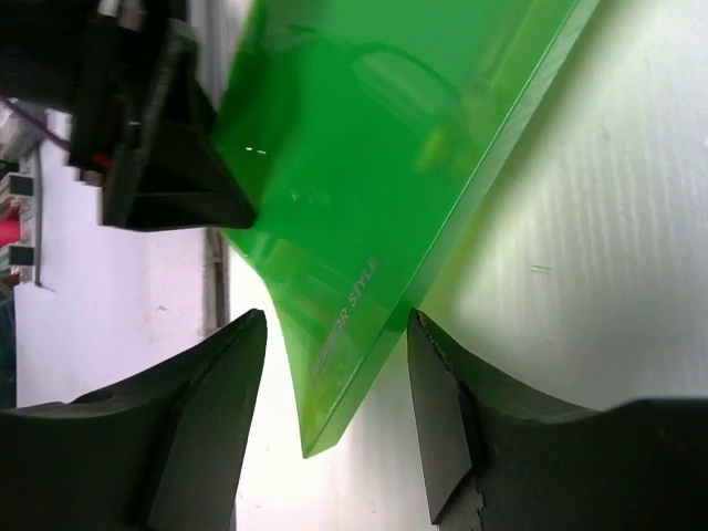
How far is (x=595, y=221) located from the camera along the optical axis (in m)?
0.14

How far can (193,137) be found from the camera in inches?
8.25

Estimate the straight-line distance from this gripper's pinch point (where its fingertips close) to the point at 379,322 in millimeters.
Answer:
27

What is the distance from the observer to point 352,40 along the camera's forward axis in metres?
0.21

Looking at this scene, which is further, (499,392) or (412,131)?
(412,131)

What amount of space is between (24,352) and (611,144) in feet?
2.69

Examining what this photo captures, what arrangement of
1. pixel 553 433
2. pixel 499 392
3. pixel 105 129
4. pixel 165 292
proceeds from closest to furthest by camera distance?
pixel 553 433 < pixel 499 392 < pixel 105 129 < pixel 165 292

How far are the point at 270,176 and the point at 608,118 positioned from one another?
0.17 m

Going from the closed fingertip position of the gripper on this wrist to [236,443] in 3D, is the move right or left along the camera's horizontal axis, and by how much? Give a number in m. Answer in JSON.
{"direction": "left", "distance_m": 0.025}

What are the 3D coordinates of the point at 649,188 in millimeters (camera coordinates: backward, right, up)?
(-133, 92, 26)

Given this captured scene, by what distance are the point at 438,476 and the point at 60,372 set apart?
23.60 inches

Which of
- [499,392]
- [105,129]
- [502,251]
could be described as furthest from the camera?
[105,129]

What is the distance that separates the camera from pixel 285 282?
0.748ft

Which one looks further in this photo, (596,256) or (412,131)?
(412,131)

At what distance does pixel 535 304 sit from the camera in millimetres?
156

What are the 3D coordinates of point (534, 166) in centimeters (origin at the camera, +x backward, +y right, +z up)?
(-15.7, 6.6, 3.8)

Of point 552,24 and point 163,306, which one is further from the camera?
point 163,306

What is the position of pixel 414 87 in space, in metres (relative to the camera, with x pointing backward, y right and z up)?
(-0.183, 0.025, 0.078)

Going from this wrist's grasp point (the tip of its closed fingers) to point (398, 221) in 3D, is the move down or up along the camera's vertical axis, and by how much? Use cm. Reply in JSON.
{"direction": "up", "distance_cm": 3.7}

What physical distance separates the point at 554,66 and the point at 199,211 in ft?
0.61

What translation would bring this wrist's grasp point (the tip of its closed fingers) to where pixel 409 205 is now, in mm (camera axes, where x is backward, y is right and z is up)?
(-26, 29, 44)

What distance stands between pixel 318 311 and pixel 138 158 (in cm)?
10.7

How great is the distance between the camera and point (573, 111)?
0.486 feet

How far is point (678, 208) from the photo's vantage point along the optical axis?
5.05 inches

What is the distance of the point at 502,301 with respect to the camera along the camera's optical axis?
6.46 inches

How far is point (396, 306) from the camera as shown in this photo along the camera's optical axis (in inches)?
6.61

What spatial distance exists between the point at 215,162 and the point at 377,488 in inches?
7.12
